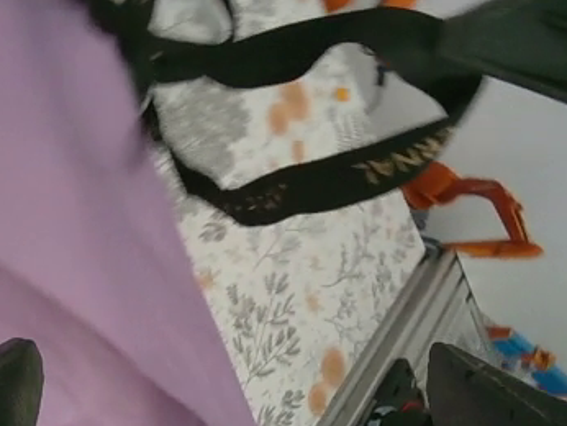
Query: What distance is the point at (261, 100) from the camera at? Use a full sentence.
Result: The z-distance from the camera to the point at (261, 100) is 60.8 cm.
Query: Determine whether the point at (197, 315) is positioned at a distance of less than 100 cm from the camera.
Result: yes
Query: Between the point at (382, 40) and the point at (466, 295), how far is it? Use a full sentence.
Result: The distance of the point at (466, 295) from the point at (382, 40) is about 68.7 cm.
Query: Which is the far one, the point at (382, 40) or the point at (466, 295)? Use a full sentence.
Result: Between the point at (382, 40) and the point at (466, 295), the object deeper in the scene is the point at (466, 295).
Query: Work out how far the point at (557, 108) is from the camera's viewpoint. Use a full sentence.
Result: The point at (557, 108) appears at a camera distance of 73.6 cm.
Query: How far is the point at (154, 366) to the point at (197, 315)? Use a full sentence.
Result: The distance of the point at (154, 366) from the point at (197, 315) is about 10.7 cm.
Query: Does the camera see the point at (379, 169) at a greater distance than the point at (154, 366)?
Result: no
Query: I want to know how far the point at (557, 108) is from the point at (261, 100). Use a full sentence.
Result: The 3D distance between the point at (557, 108) and the point at (261, 100) comes to 34.3 cm.
